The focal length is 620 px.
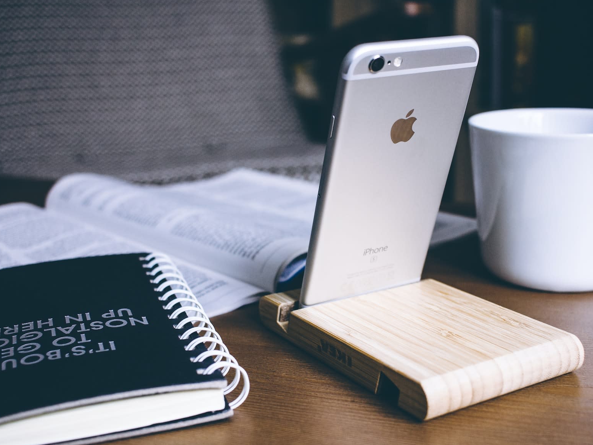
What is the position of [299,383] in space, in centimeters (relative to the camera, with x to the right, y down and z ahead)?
(0, 9, 34)

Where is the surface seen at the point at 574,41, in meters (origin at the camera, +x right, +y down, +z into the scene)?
(0.67, -0.44, 1.46)

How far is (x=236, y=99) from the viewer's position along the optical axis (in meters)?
1.61

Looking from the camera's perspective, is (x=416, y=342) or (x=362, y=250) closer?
(x=416, y=342)

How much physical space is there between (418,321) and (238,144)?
50.2 inches

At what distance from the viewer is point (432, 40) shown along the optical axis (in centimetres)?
35

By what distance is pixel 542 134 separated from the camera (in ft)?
1.36

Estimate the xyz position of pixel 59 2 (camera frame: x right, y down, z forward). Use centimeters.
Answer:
(-56, -52, 146)

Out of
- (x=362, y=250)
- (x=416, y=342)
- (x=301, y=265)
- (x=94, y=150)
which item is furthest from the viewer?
(x=94, y=150)

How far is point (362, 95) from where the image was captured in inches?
13.2

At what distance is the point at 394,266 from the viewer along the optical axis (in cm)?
43

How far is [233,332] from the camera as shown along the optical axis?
419 millimetres

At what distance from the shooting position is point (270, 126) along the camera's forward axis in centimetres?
163

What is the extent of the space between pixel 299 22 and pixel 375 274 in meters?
2.19

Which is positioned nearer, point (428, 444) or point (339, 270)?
point (428, 444)

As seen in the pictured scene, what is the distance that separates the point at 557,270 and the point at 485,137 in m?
0.11

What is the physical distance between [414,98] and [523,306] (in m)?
0.18

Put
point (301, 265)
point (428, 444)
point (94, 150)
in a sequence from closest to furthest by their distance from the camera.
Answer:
1. point (428, 444)
2. point (301, 265)
3. point (94, 150)

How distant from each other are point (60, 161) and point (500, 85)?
1143 mm

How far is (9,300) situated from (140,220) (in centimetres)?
25

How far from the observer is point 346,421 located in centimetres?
30

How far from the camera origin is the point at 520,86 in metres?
1.60
